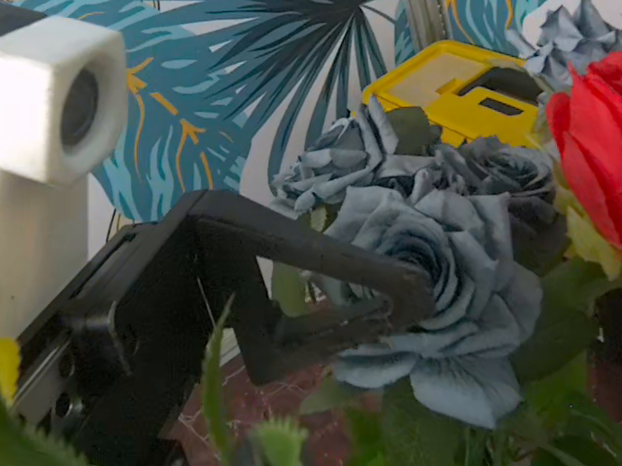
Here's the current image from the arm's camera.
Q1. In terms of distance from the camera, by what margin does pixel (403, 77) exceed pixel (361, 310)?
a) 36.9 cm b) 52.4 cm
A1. b

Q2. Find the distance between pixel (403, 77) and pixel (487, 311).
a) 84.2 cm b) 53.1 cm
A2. b

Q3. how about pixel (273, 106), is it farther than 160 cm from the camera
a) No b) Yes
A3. a

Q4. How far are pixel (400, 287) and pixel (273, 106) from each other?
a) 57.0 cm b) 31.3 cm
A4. a

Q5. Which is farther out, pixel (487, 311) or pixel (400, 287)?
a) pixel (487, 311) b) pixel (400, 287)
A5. a

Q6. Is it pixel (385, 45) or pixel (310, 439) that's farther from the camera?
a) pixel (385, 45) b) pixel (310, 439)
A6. a

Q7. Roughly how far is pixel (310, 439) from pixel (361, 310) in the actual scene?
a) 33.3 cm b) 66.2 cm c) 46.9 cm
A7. c

